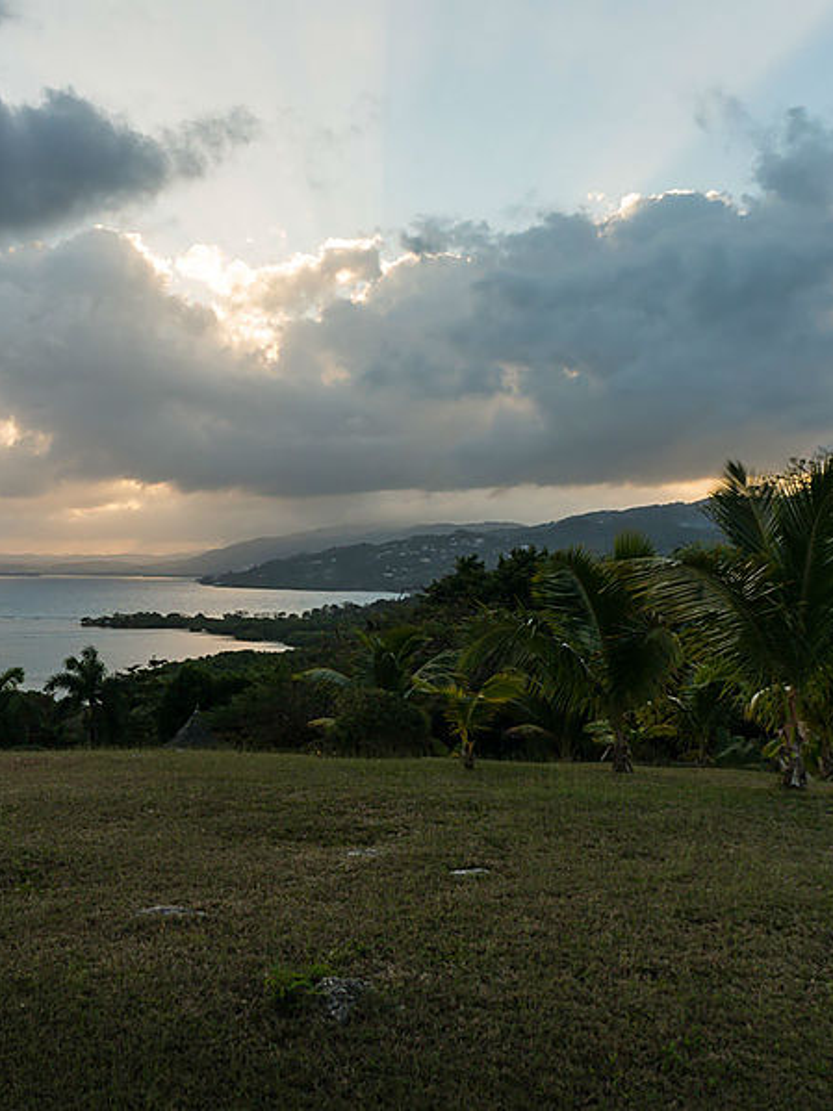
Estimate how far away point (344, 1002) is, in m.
3.357
